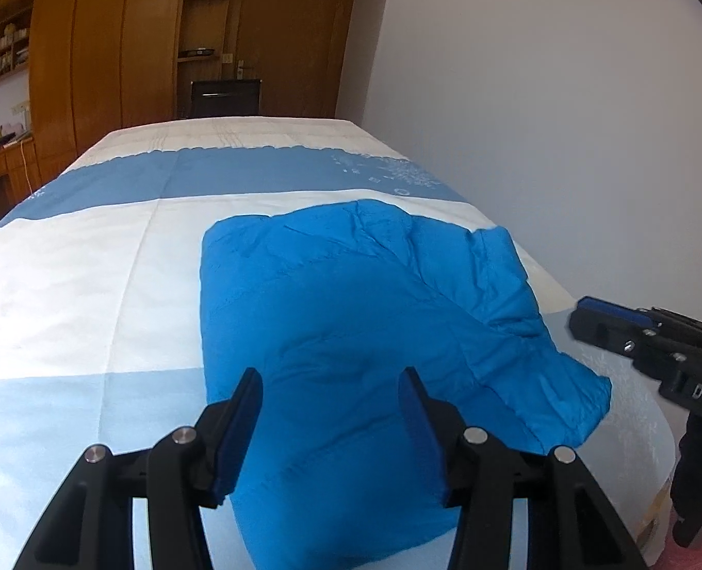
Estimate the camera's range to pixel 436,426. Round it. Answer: It's about 8 centimetres away.
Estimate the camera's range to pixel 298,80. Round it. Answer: It's about 229 centimetres away.
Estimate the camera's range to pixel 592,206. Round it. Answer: It's about 80 centimetres away.
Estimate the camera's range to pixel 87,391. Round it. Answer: It's about 19 centimetres away.
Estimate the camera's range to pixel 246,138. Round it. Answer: It's about 77 centimetres away.
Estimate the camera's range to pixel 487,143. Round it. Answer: It's about 120 centimetres away.
